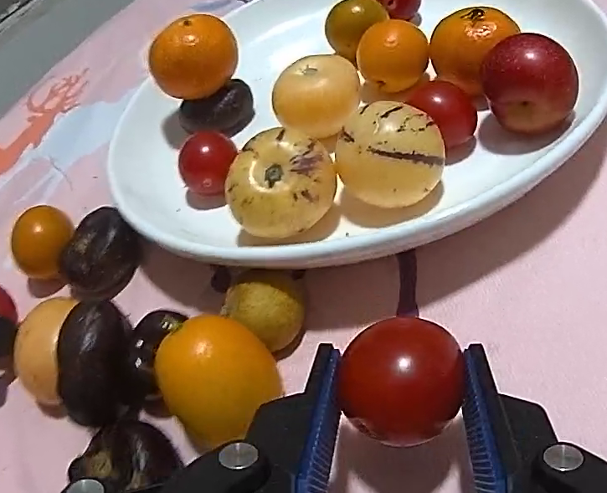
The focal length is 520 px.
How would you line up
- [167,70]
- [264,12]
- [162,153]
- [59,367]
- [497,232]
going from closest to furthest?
[59,367] < [497,232] < [167,70] < [162,153] < [264,12]

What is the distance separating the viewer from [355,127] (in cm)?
18.1

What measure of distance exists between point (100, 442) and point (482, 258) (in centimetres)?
14.7

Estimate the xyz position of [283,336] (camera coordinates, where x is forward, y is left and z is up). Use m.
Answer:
(0.166, 0.007, -0.029)

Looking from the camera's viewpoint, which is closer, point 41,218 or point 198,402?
point 198,402

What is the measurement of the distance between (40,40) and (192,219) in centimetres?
134.1

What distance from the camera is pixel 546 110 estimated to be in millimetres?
175

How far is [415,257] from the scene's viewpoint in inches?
7.25

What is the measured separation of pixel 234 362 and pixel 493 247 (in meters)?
0.10

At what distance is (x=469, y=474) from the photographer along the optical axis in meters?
0.13

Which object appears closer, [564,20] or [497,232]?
[497,232]

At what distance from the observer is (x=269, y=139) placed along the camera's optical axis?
18.4cm

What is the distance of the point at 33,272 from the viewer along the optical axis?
0.23m

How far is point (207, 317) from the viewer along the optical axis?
0.481ft

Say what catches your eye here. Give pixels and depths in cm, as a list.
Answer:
- white oval plate [576,10]: 21.6 cm

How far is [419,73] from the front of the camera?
9.20 inches

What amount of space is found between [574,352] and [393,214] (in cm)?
8.5

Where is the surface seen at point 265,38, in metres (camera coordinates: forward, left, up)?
(0.323, 0.029, 0.137)
